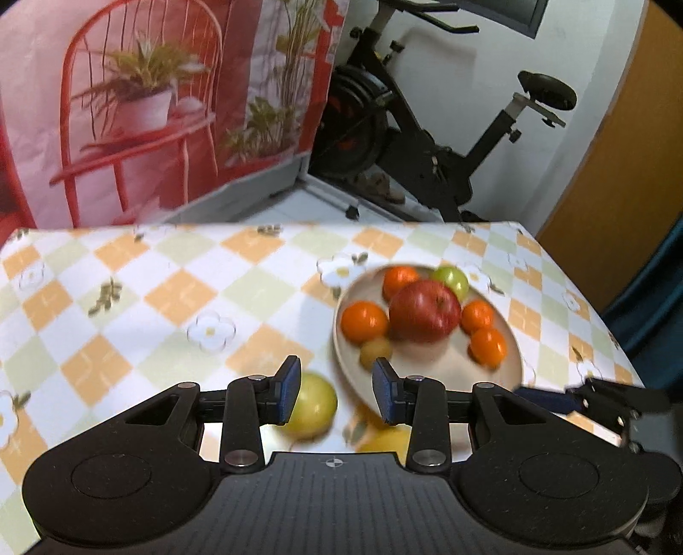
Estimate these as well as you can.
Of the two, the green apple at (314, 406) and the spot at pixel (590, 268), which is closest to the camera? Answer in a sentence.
Of the two, the green apple at (314, 406) and the spot at pixel (590, 268), the one nearest the camera is the green apple at (314, 406).
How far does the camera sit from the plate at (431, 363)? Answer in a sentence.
The plate at (431, 363) lies at roughly 0.290m from the camera.
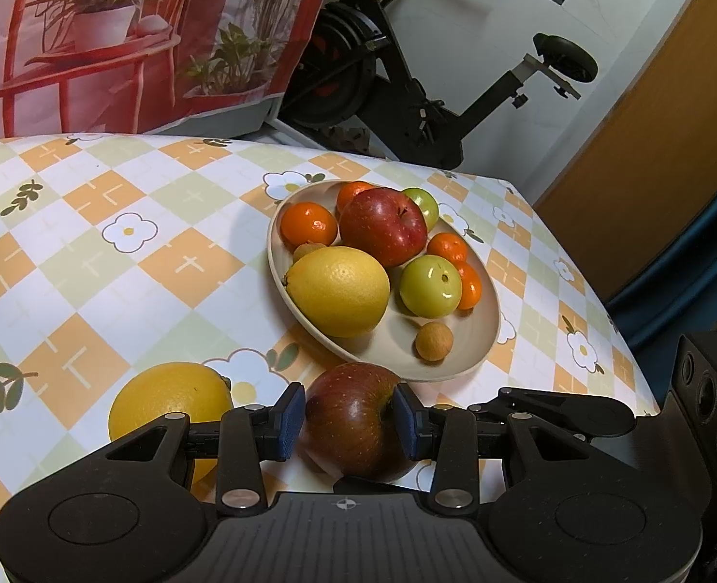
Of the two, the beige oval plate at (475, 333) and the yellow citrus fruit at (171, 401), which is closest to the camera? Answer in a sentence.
Of the two, the beige oval plate at (475, 333) and the yellow citrus fruit at (171, 401), the one nearest the camera is the yellow citrus fruit.
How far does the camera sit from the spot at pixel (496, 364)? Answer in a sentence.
The spot at pixel (496, 364) lies at roughly 0.292m from the camera.
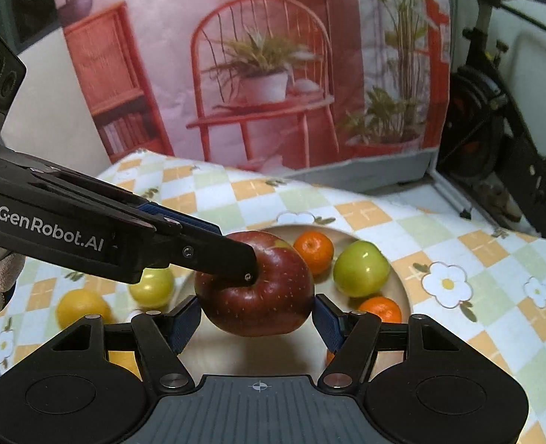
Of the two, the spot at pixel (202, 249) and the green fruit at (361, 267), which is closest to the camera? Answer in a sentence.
Of the two, the spot at pixel (202, 249) and the green fruit at (361, 267), the one nearest the camera is the spot at pixel (202, 249).
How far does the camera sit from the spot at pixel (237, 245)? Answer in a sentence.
The spot at pixel (237, 245) lies at roughly 0.120m from the camera.
